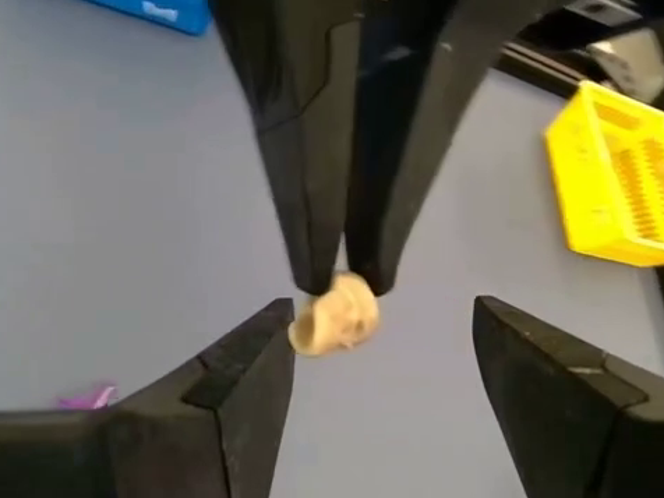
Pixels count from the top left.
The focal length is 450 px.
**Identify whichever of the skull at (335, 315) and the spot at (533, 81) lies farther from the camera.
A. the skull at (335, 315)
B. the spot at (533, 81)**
B

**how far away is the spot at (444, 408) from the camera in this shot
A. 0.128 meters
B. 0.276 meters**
B

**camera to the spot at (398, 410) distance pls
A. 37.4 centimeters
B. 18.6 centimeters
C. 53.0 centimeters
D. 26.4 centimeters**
D

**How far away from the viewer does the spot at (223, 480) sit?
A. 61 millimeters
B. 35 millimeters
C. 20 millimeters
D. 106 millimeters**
A

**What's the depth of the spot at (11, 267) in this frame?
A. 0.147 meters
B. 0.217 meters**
B

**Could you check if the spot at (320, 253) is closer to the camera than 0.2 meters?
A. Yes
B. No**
A

